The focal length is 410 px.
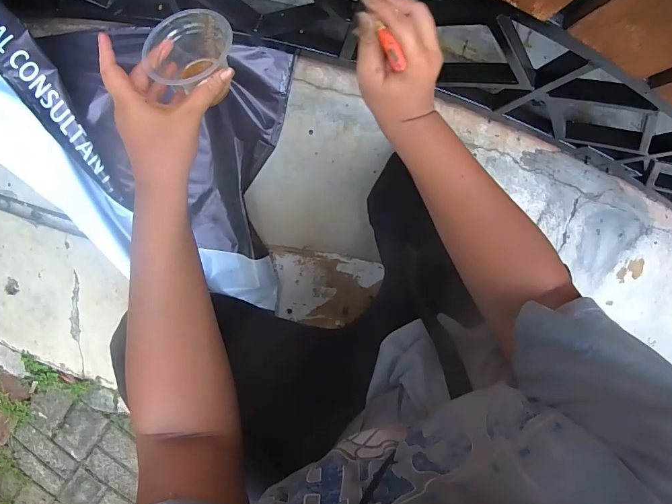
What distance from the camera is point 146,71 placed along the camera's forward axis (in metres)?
0.341

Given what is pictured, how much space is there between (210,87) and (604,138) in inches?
27.74

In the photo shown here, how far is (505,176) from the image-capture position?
2.678ft

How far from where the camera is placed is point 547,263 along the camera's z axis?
0.358m

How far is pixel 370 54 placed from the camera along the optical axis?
343 millimetres

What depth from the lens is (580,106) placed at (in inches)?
32.13

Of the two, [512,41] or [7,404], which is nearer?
[512,41]

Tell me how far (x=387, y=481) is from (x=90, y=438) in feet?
3.177

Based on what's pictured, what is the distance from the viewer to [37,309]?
771 millimetres

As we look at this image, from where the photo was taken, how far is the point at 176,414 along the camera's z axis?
338mm

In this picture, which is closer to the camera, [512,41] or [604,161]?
[512,41]

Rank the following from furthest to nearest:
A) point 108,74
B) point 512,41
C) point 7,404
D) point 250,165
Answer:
1. point 7,404
2. point 250,165
3. point 512,41
4. point 108,74

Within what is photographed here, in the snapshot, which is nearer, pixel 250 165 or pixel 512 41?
pixel 512 41

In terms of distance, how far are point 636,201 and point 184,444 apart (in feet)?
3.657

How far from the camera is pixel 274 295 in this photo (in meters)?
0.807

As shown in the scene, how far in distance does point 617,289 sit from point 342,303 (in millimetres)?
749

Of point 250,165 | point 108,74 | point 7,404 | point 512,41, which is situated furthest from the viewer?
point 7,404

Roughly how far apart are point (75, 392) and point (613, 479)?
3.397 ft

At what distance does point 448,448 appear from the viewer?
0.254m

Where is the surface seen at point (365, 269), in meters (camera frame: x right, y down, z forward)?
(0.060, 0.035, 0.827)

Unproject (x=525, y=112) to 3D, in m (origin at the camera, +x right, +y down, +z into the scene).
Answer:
(0.399, -0.286, 0.761)

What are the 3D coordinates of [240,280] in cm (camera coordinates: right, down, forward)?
(-18.5, 5.6, 78.5)

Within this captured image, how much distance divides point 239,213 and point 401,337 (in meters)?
0.399
